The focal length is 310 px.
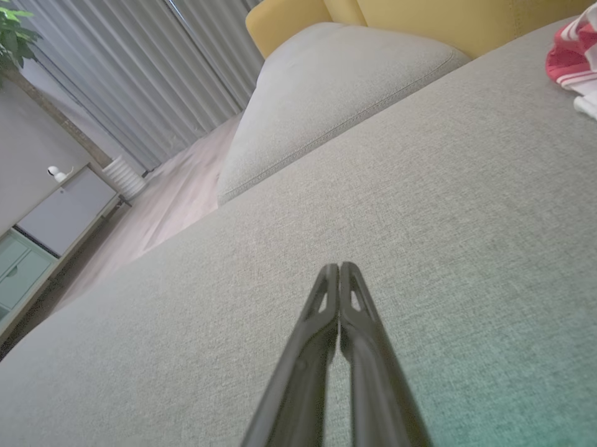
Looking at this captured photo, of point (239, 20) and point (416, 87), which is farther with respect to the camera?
point (239, 20)

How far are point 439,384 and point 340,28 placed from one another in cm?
153.6

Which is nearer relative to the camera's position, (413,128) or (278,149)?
(413,128)

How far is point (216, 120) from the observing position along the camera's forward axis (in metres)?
3.700

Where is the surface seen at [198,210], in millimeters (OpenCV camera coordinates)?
(-556, -71, 1816)

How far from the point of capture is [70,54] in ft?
10.989

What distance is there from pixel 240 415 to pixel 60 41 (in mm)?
4292

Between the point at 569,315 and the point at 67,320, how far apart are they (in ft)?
1.770

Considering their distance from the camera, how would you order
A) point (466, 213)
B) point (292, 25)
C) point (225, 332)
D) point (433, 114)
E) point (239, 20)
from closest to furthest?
point (466, 213) → point (225, 332) → point (433, 114) → point (292, 25) → point (239, 20)

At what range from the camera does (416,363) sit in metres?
0.128

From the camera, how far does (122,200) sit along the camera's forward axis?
10.122ft

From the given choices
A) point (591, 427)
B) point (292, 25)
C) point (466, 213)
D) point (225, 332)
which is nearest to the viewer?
point (591, 427)

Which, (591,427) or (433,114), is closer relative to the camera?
(591,427)

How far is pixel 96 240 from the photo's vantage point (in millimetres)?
2754

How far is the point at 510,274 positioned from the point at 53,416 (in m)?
0.365

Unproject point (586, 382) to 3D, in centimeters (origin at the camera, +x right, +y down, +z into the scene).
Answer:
(10.2, 5.7, 9.1)

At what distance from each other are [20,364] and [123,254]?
1.747m

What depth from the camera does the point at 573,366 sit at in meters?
0.096

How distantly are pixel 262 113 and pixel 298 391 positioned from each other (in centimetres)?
81.3

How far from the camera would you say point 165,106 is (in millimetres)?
3628

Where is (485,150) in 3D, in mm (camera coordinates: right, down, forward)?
(128, -51, 200)

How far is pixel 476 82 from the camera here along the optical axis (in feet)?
0.939

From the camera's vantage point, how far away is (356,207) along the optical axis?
0.232 metres
